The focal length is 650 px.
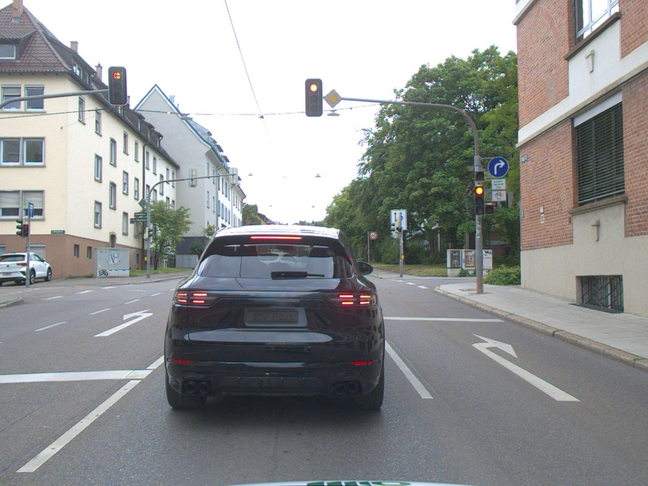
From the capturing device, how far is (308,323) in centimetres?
527

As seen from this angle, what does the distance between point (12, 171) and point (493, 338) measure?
110 ft

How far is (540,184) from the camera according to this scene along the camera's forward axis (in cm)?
1855

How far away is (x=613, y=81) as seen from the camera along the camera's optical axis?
550 inches

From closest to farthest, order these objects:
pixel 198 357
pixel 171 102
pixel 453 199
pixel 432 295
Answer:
pixel 198 357 → pixel 432 295 → pixel 453 199 → pixel 171 102

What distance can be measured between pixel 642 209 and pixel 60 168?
32313 mm

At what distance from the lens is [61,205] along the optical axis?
121ft

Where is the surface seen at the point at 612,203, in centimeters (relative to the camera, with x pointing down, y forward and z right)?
(-81, 1400, 619)

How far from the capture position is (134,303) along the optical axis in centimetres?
1833

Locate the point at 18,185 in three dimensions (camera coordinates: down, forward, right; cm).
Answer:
(-309, 3685, -1724)

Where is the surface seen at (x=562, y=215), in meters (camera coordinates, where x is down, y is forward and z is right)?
(-0.68, 16.95, 6.18)

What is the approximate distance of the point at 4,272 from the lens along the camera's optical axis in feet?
105

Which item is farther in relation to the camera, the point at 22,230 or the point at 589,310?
the point at 22,230

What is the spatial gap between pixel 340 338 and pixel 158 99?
221ft

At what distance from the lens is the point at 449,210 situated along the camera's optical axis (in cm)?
4008

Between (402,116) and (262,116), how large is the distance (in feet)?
57.6

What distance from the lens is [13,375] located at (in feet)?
25.7

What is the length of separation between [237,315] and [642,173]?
10.5 m

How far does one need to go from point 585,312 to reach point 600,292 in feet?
5.81

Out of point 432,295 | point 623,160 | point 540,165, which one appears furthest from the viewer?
point 432,295

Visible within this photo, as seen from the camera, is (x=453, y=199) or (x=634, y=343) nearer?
(x=634, y=343)

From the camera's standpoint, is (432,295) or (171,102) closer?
(432,295)

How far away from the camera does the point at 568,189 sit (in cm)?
1655
